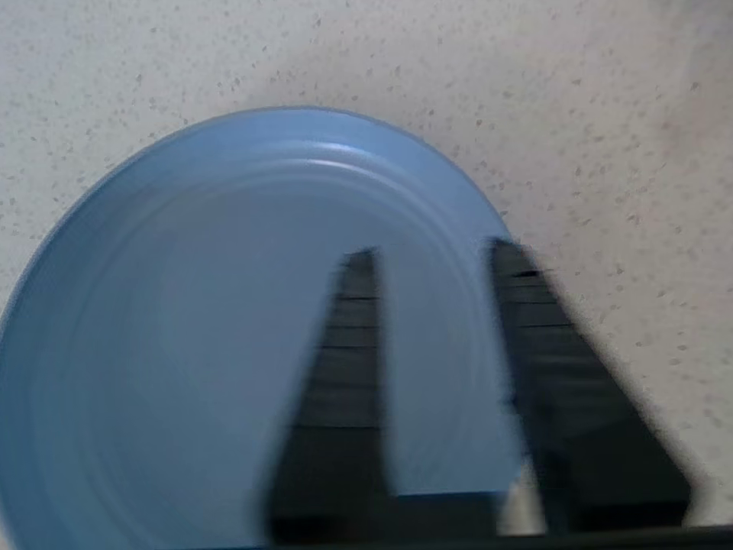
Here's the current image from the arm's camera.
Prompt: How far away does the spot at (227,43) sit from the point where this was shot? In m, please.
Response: 0.257

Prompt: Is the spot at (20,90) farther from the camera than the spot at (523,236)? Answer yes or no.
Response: yes

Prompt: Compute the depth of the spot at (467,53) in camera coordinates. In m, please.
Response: 0.235

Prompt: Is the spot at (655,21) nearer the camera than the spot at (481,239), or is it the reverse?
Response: spot at (481,239)

